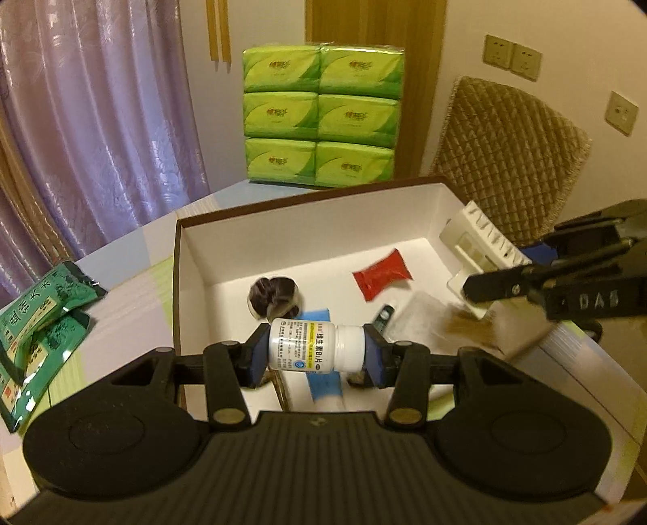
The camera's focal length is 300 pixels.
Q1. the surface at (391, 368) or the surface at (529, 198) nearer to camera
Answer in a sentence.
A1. Out of the surface at (391, 368) and the surface at (529, 198), closest to the camera is the surface at (391, 368).

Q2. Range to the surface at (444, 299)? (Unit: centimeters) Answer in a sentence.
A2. The surface at (444, 299) appears at a camera distance of 36.8 cm.

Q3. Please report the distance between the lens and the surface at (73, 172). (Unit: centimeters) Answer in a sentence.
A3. The camera is separated from the surface at (73, 172) by 90.5 cm.

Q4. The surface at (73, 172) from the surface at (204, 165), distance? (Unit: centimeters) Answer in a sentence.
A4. As the crow flies, the surface at (73, 172) to the surface at (204, 165) is 62.2 cm.

